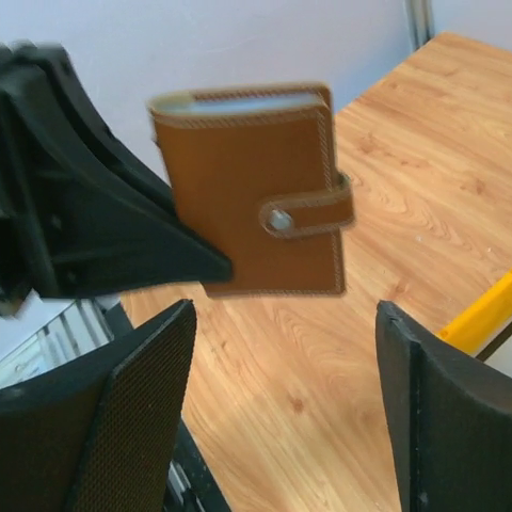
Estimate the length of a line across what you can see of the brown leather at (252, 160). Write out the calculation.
Real span ≈ 9.9 cm
Opposite edges: (237, 89), (280, 292)
Span in the image = √((280 − 237)² + (292 − 89)²) = 208 px
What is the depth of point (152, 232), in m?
0.208
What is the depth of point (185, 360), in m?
0.136
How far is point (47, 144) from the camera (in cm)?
17.0
